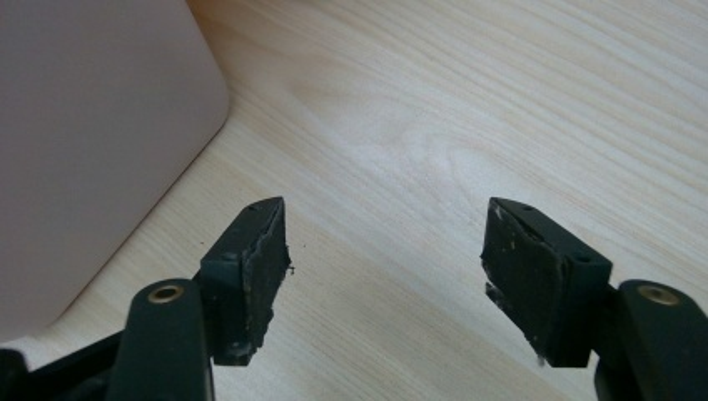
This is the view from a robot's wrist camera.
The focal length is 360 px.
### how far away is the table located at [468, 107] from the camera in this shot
18.9 centimetres

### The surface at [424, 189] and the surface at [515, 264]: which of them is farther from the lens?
The surface at [424, 189]

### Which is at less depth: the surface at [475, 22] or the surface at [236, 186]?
The surface at [236, 186]

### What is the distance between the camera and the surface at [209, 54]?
15.6 centimetres

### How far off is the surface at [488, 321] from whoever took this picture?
16.0 centimetres

